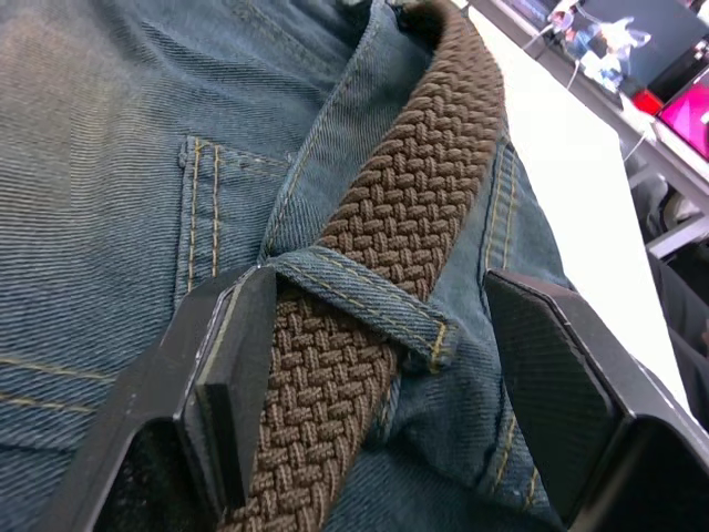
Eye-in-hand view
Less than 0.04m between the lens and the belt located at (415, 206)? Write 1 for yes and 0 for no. 0
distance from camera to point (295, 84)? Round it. The range from the camera to point (295, 84) is 0.17m.
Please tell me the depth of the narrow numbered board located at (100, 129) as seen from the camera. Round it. I can't find the narrow numbered board in this picture.
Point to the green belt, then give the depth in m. I can't find the green belt in this picture.
